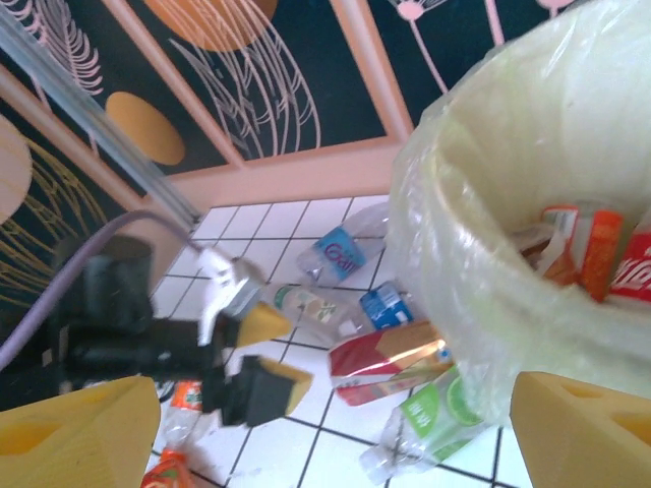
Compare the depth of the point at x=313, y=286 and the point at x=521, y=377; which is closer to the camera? the point at x=521, y=377
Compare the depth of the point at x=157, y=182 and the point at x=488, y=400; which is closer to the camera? the point at x=488, y=400
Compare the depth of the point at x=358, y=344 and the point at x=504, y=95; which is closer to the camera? the point at x=504, y=95
